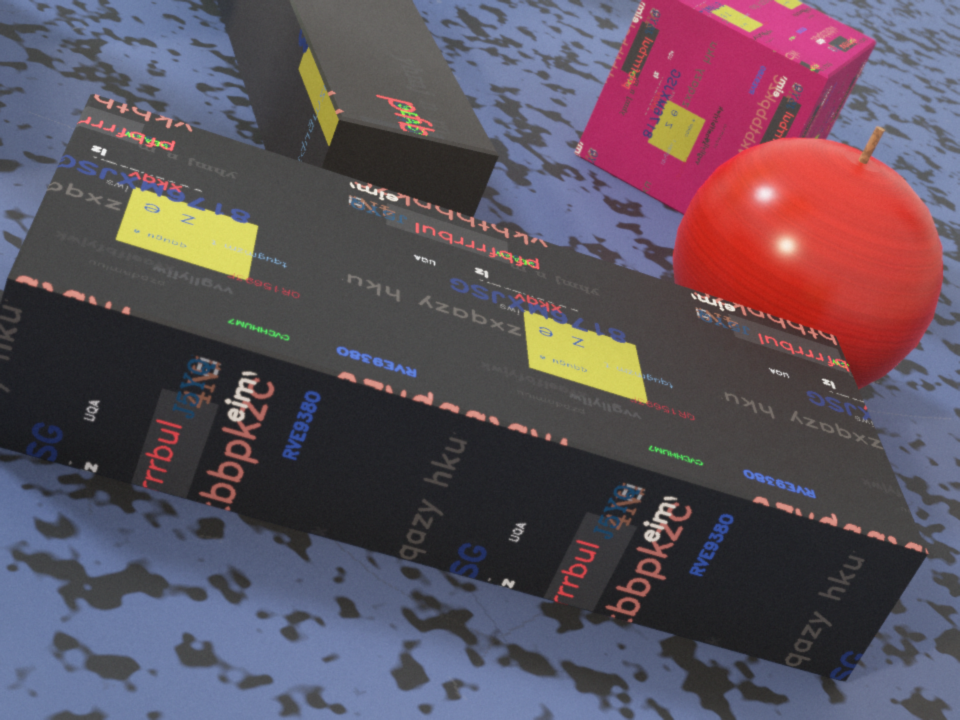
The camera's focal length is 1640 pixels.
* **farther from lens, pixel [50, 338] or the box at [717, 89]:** The box at [717, 89]
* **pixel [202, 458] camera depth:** 0.321 m
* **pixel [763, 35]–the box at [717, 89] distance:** 0.022 m
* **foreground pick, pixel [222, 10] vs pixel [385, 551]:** Pixel [385, 551]
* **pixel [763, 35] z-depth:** 0.525 m
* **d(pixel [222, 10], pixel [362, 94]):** 0.133 m
